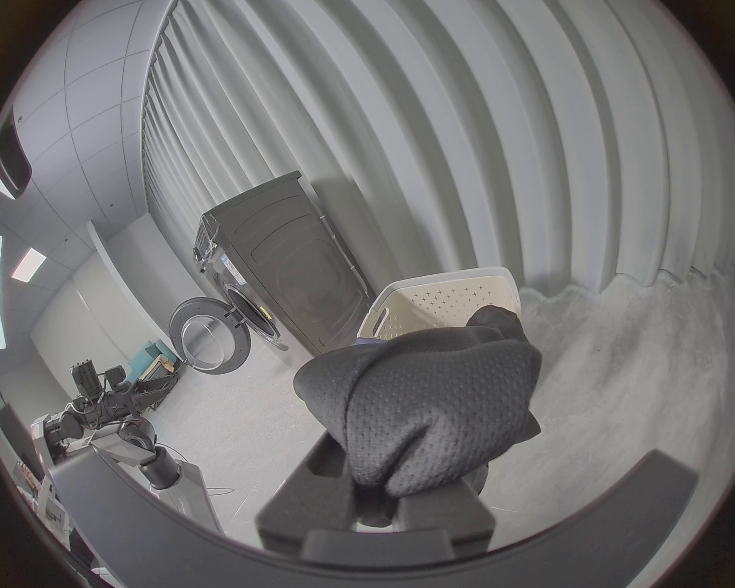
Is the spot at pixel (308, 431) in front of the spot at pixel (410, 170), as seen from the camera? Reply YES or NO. NO
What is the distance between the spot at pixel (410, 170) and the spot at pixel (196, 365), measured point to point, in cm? 137.0
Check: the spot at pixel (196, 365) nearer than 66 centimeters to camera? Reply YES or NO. NO
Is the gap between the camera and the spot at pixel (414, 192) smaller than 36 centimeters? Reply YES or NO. NO
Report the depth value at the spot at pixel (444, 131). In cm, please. 52.6
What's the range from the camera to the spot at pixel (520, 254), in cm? 68.5
